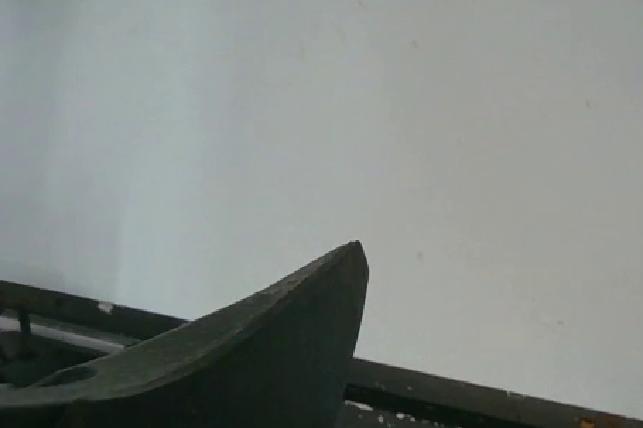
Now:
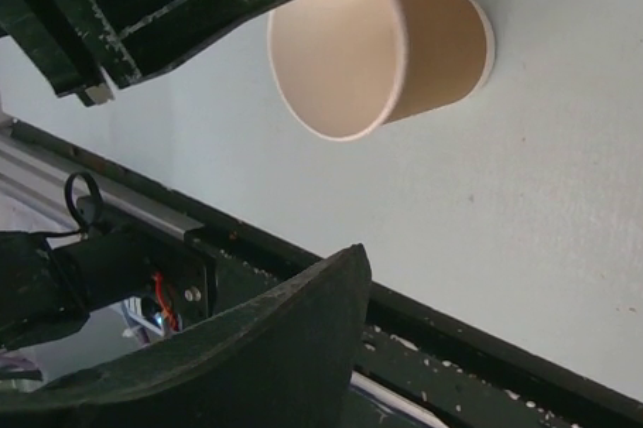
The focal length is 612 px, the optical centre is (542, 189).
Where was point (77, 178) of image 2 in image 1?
[1, 316]
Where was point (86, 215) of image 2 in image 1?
[8, 350]
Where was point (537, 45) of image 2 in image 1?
[470, 127]
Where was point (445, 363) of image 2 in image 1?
[399, 415]
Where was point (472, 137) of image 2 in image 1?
[420, 204]
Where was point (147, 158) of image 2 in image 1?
[90, 279]
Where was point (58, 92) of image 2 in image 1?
moved
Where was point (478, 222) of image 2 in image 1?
[427, 275]
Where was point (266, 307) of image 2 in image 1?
on the gripper
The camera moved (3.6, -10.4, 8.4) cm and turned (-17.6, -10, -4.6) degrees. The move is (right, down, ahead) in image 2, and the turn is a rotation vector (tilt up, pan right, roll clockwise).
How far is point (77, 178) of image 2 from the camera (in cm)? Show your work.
Same point in image 1: (1, 316)
Lens distortion: too large to triangulate
Estimated depth ≈ 59.2 cm
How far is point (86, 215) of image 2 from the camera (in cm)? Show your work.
Same point in image 1: (8, 350)
Lens distortion: too large to triangulate
Estimated depth ≈ 58.4 cm
